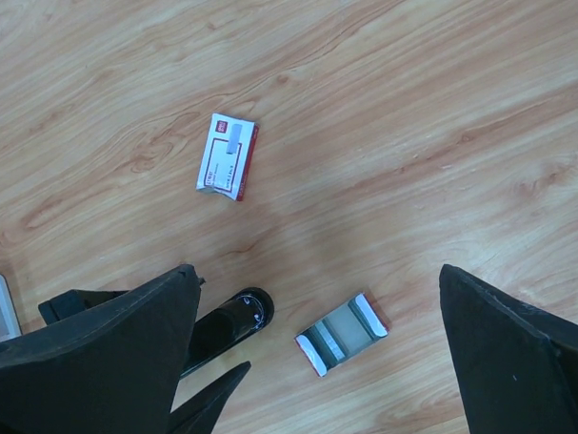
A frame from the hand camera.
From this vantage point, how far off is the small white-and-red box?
about 344 millimetres
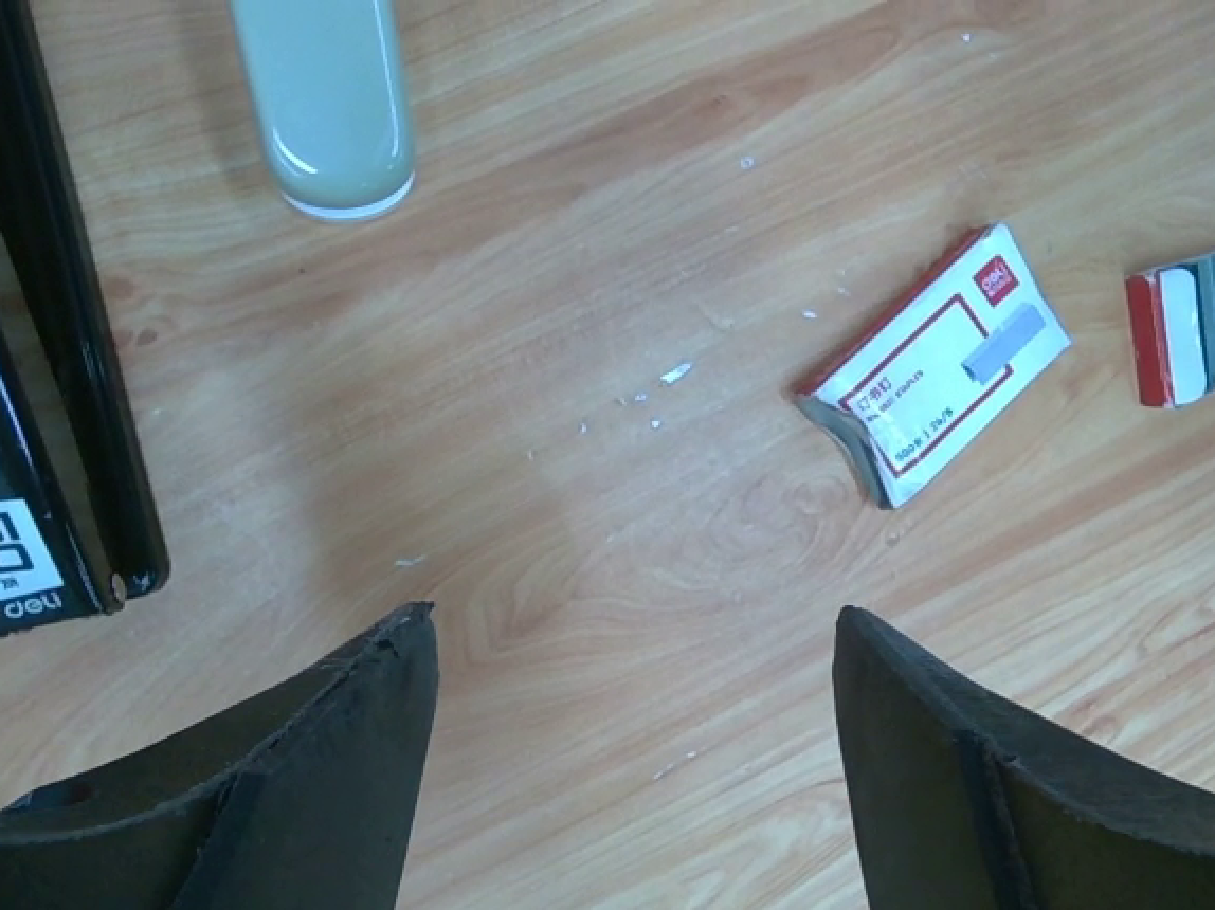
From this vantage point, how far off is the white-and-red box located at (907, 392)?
about 231 millimetres
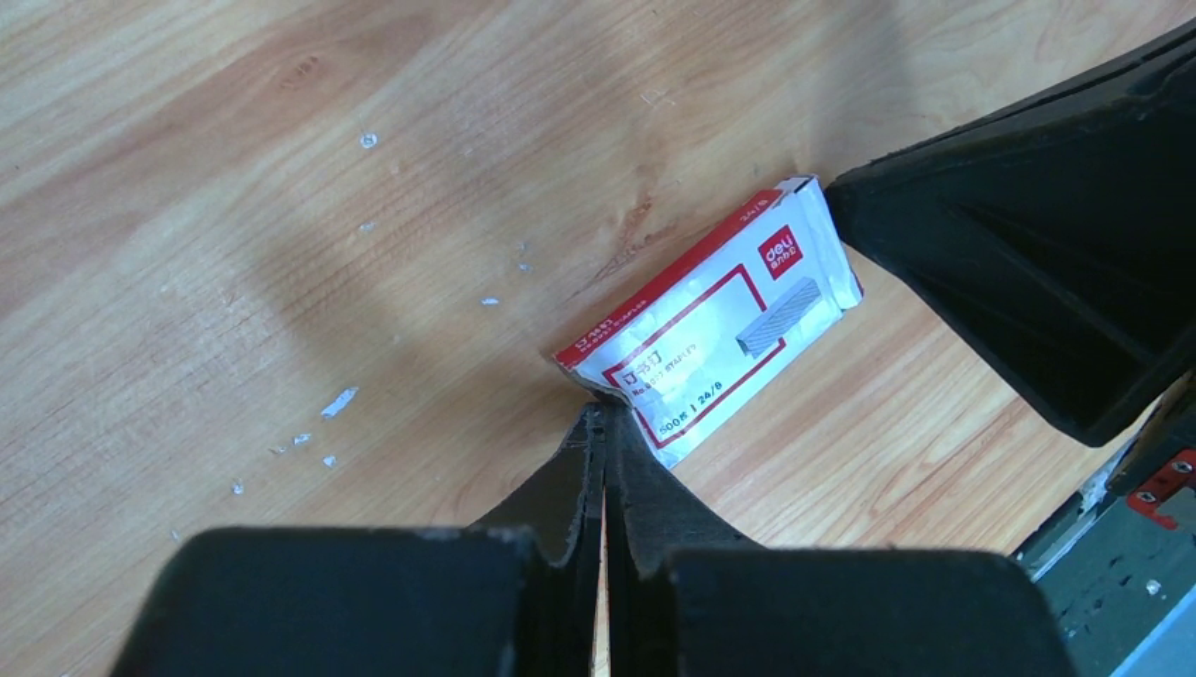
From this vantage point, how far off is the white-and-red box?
about 145 millimetres
